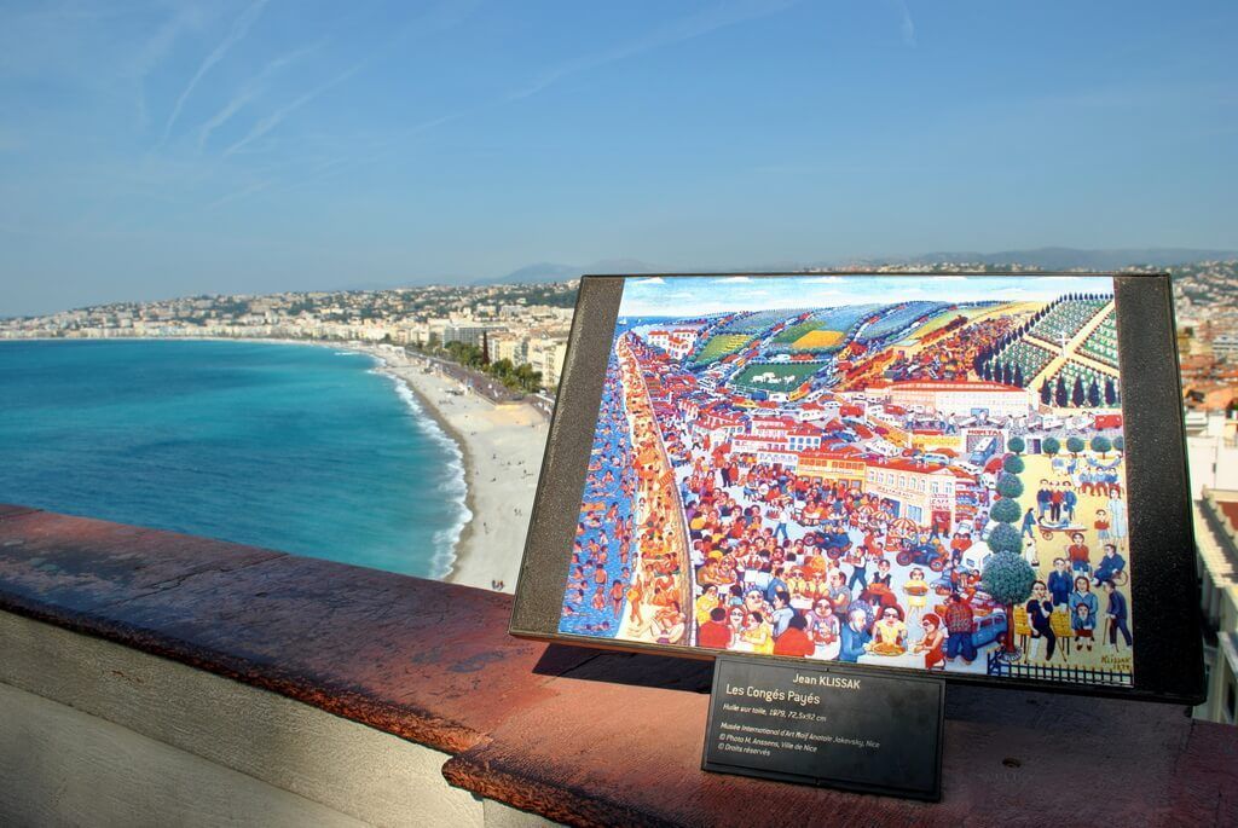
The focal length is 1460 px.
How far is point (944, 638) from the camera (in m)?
1.241
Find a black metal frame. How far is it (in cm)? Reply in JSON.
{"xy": [1143, 470], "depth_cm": 127.6}
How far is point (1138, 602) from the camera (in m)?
1.232
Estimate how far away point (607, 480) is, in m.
1.441
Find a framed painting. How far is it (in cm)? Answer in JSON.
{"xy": [873, 476], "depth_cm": 131.5}
